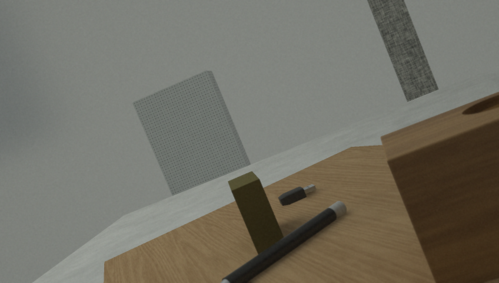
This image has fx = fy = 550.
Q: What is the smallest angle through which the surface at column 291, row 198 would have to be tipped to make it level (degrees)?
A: 90
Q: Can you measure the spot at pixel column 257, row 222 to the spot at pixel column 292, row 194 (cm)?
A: 13.1
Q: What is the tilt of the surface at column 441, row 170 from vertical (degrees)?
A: 0
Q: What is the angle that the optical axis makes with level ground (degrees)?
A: 4
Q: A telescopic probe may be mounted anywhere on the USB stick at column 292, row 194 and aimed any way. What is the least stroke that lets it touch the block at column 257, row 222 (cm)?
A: 6.4
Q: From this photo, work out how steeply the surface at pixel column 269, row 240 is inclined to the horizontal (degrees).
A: 90
